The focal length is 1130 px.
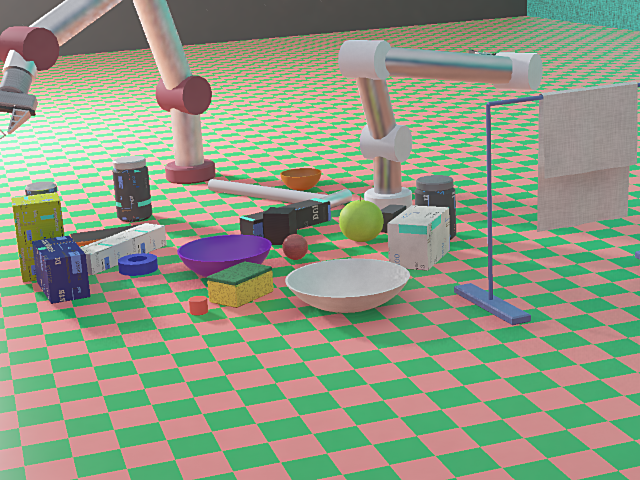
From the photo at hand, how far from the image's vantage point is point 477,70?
6.815ft

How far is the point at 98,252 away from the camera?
1.86m

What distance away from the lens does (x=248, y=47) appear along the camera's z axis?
5.05 metres

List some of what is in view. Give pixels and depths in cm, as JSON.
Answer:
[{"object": "bowl", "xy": [347, 284], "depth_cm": 170.5}]

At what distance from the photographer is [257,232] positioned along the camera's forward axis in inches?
78.61

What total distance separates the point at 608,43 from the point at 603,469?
11.817 ft

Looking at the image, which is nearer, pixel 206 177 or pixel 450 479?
pixel 450 479

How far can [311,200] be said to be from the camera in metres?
2.11

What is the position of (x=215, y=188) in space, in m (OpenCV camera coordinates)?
(-0.219, -0.108, 2.362)

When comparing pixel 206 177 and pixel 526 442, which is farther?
pixel 206 177

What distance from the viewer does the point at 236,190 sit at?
2.32 meters

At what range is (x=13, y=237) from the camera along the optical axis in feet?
6.93

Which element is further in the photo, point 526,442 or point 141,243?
point 141,243

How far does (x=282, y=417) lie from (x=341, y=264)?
18.64 inches

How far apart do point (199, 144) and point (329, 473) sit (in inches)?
56.16

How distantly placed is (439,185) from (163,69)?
2.577 feet

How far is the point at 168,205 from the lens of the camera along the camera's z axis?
2286mm

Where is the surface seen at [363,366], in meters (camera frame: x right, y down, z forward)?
(0.055, 0.159, 1.418)
